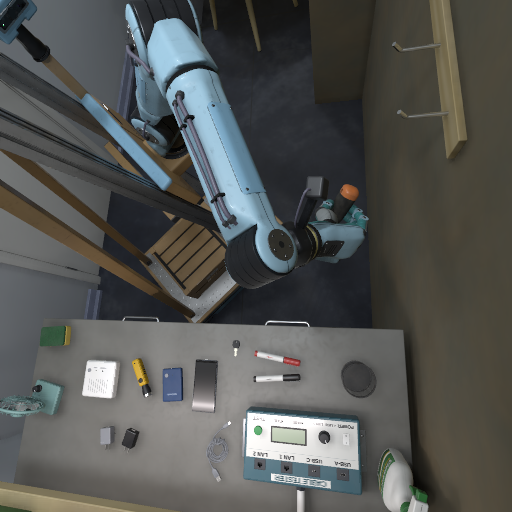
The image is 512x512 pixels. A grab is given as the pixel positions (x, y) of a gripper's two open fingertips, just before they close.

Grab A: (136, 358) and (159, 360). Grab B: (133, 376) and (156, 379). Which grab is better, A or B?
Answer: B

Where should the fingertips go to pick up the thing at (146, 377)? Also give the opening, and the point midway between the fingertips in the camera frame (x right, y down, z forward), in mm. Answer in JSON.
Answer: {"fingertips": [[134, 380], [153, 375]], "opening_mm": 68, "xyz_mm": [-352, 384, 1019]}

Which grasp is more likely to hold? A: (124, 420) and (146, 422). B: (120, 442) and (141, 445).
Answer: B

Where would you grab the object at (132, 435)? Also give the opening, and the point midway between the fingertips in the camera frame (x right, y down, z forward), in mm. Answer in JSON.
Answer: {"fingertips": [[120, 435], [142, 443]], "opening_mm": 78, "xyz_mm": [-378, 558, 984]}

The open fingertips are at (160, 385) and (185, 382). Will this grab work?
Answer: Yes

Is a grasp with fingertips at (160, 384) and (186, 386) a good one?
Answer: Yes

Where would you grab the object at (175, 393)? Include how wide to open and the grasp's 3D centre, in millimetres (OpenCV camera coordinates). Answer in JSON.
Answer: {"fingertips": [[159, 385], [186, 383]], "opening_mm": 89, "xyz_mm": [-255, 396, 998]}

